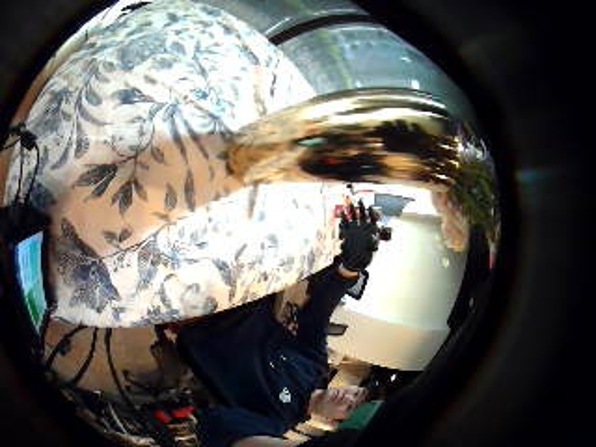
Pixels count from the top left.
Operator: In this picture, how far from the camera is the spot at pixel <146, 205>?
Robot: 0.189m.
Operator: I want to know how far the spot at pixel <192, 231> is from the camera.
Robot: 0.253m.
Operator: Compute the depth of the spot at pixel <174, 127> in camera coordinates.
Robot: 0.191m.
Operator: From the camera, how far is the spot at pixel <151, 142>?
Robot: 0.172m.
